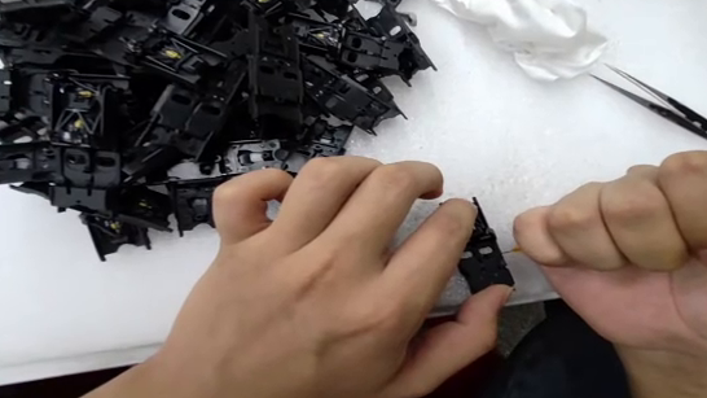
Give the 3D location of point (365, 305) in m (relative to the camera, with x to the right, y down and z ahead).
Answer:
(0.005, 0.045, 0.134)

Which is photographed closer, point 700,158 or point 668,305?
point 700,158

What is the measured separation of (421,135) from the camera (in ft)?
0.692

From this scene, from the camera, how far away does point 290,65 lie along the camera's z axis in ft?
0.575

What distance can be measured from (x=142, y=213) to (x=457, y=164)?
0.478 feet

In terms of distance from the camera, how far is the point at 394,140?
0.690ft

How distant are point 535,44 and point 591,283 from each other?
16.5 centimetres

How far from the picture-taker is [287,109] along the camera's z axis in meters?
0.174

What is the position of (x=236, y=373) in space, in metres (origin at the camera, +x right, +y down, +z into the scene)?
(-0.038, 0.078, 0.151)

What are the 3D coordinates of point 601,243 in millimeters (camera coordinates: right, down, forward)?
(89, 21, 138)

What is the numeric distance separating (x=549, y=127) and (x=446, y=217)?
113mm

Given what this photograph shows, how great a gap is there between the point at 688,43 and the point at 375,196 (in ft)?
0.833

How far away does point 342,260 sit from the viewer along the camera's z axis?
0.457 feet

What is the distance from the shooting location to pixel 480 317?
0.554 feet

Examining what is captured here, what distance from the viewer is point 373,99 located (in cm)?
19.9

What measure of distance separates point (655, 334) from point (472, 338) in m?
0.072

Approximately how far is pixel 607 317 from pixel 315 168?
0.146 meters

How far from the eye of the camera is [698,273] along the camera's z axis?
0.137 metres

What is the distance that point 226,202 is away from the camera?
0.505ft
